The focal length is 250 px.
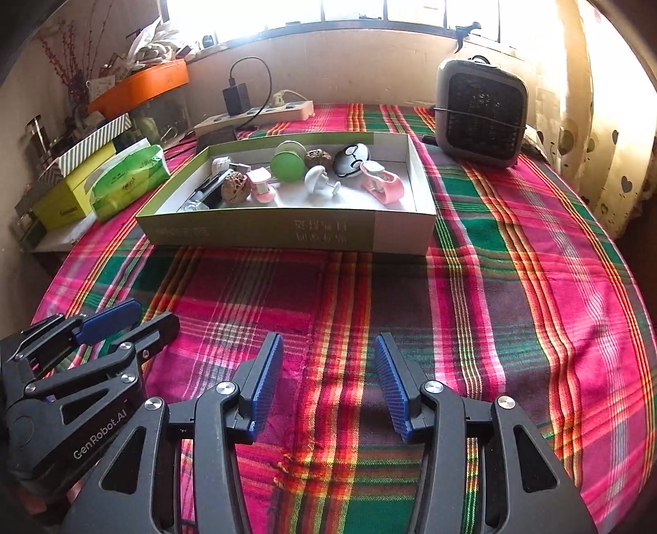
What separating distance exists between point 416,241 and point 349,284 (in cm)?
5.2

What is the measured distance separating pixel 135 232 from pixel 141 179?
0.102 m

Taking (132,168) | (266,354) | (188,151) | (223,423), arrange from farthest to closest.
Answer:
1. (188,151)
2. (132,168)
3. (266,354)
4. (223,423)

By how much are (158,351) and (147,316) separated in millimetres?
53

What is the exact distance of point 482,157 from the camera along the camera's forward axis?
24.2cm

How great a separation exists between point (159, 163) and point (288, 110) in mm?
243

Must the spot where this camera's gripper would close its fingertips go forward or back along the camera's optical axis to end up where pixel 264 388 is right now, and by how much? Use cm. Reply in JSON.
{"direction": "back", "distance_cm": 4.8}

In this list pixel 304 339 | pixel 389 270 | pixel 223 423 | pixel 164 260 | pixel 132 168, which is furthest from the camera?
pixel 132 168

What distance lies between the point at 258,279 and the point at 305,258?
3.4 cm

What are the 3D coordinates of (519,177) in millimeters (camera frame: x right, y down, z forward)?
(250, -128, 239)

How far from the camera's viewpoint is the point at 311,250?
0.574 ft

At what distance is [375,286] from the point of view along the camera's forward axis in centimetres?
15.1

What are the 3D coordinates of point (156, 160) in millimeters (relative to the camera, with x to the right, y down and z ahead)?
(-240, -161, 269)

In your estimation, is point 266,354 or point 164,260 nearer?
point 266,354

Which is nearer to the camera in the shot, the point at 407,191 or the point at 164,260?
the point at 164,260

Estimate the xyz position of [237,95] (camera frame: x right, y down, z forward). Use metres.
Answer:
(-0.176, -0.353, 0.382)

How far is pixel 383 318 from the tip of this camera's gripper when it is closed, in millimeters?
34

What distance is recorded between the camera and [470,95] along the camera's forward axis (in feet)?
0.639

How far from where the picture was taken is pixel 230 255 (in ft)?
0.587

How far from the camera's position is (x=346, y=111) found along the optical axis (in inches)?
16.71

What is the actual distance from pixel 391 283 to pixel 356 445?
9.5 centimetres

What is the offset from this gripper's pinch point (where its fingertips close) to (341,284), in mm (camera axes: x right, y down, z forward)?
(7, -31, 25)

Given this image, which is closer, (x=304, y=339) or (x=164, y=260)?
(x=304, y=339)

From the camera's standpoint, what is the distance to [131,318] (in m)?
0.140

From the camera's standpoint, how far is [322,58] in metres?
0.418

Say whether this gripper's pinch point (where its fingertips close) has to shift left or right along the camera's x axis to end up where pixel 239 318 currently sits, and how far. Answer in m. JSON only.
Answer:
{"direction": "left", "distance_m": 0.054}

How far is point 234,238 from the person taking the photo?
175 millimetres
